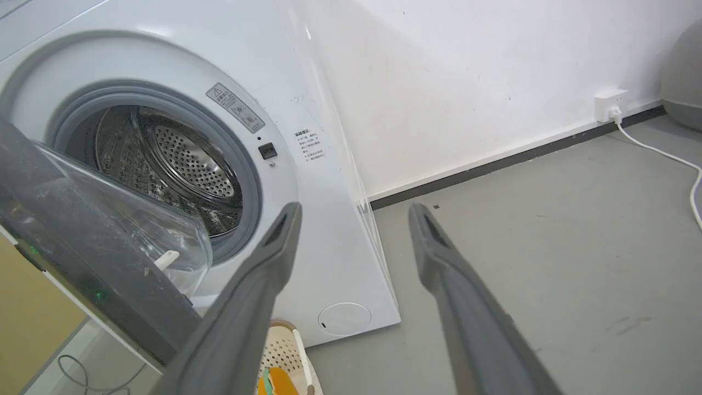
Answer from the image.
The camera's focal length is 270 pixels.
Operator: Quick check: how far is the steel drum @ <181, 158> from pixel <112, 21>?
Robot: 55.4 cm
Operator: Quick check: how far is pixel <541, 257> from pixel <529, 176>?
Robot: 37.8 cm
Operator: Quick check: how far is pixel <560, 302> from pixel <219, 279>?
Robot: 70.3 cm
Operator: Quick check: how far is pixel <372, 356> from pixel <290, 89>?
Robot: 56.5 cm
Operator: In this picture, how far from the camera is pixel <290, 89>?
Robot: 35.7 cm
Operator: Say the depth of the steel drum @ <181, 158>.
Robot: 81.1 cm
